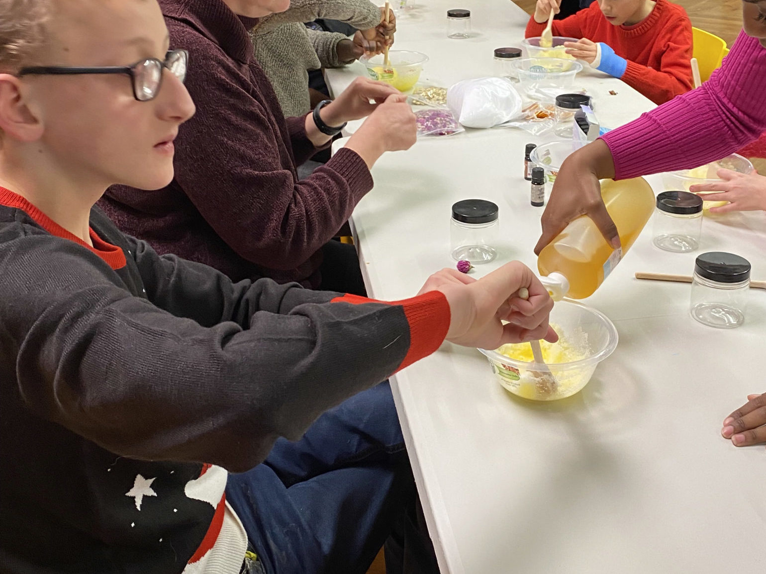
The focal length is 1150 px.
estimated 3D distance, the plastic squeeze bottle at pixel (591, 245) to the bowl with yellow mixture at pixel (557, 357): 15.6 centimetres
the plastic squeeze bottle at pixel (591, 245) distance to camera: 140.0 centimetres
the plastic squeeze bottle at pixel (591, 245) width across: 7.6 centimetres
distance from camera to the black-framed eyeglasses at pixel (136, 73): 110.5 centimetres
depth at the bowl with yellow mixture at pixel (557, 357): 131.5 centimetres
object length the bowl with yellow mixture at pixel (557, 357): 14.1 centimetres
